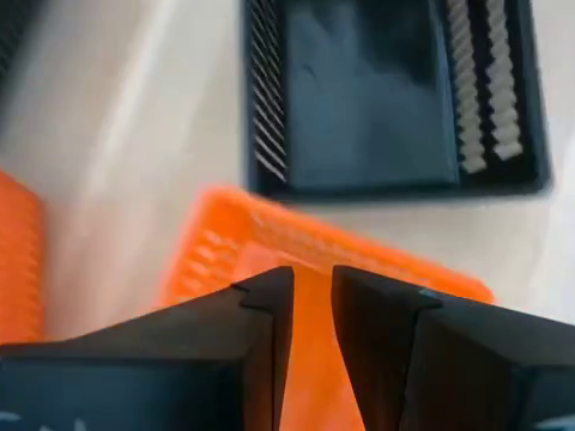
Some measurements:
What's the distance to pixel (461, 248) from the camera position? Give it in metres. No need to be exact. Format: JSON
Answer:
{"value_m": 0.19}
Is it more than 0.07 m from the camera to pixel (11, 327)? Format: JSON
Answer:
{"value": true}
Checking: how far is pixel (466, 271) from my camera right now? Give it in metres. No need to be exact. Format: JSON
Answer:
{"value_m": 0.19}
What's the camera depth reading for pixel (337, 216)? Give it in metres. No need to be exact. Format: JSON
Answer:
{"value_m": 0.20}
